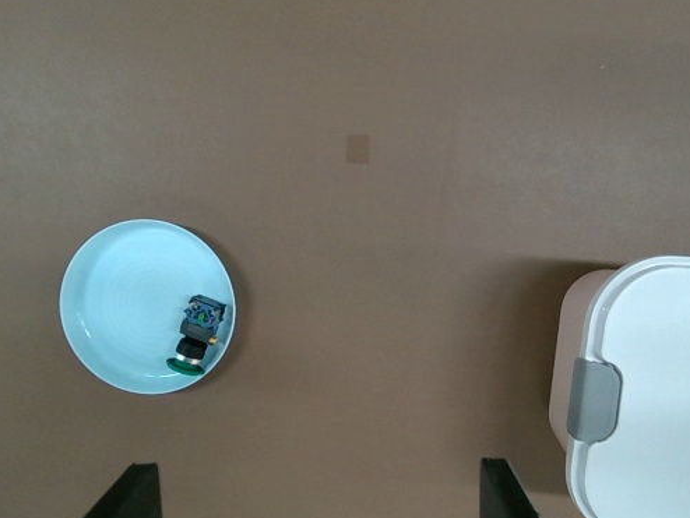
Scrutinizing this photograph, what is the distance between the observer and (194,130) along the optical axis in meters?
0.57

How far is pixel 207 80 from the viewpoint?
0.57 m

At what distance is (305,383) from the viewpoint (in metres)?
0.59

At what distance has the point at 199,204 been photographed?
578mm

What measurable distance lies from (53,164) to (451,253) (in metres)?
0.43

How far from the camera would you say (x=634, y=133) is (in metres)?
0.55

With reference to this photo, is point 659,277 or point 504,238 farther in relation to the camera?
point 504,238

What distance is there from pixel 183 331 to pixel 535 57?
0.46 m

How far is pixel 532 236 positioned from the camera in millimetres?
566

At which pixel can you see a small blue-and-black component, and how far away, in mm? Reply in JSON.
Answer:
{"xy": [197, 327], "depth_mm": 551}

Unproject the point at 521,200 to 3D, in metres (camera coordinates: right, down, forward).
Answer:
(0.185, -0.061, 0.564)

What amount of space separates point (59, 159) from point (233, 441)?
1.170 ft

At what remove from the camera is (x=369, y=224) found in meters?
0.57

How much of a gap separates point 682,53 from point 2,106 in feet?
2.33

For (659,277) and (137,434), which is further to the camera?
(137,434)

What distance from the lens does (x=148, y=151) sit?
1.888 ft

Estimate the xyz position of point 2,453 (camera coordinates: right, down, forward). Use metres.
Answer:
(-0.384, 0.218, 0.607)

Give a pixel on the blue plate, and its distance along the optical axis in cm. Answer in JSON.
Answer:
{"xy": [123, 295], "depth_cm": 58.5}

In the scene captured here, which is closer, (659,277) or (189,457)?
(659,277)
